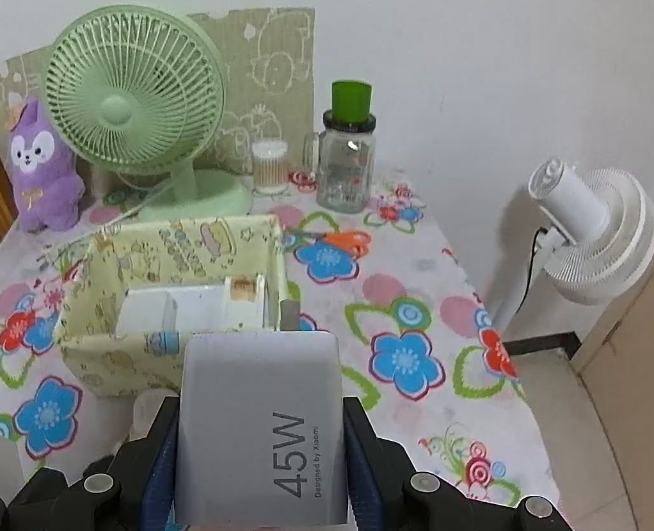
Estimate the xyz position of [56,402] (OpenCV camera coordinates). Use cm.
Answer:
(-27.2, 13.6, 31.4)

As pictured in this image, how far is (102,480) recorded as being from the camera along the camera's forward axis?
0.065 metres

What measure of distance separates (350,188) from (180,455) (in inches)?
19.37

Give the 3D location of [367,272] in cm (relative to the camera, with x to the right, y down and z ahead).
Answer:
(5.0, 0.8, 48.8)

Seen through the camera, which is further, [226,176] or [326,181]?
[226,176]

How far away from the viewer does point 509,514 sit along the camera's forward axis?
6.9 cm

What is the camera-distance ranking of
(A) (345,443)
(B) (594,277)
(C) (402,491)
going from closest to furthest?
(C) (402,491)
(A) (345,443)
(B) (594,277)

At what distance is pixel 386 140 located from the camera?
679 mm

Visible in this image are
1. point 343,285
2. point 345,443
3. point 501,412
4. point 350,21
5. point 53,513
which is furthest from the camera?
point 350,21

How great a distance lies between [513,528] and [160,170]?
48.3 centimetres

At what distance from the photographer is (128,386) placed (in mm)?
314

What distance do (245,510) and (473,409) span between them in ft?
1.078

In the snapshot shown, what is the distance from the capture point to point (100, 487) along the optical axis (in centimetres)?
6.3

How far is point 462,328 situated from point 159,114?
1.318ft

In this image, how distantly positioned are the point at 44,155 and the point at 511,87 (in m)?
0.806

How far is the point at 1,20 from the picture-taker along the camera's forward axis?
14.35 inches

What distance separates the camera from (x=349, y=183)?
1.786 feet

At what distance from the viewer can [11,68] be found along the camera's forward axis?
1.391 feet

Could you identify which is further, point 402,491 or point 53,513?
point 402,491

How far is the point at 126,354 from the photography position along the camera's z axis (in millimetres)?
274

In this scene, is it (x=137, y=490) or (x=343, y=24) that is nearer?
(x=137, y=490)

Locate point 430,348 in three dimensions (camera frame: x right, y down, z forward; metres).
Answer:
(0.113, 0.086, 0.406)

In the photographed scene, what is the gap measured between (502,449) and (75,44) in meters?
0.579
